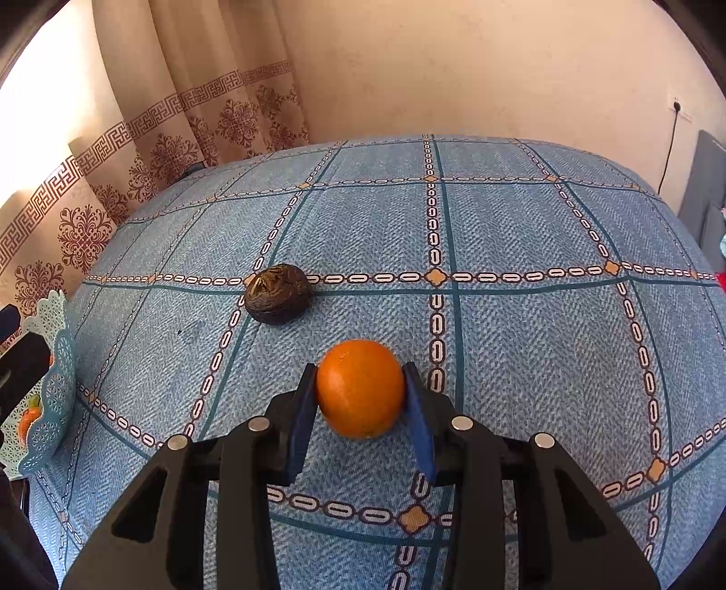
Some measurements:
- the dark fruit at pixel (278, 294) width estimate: 4 cm
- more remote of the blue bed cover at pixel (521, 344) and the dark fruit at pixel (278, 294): the dark fruit
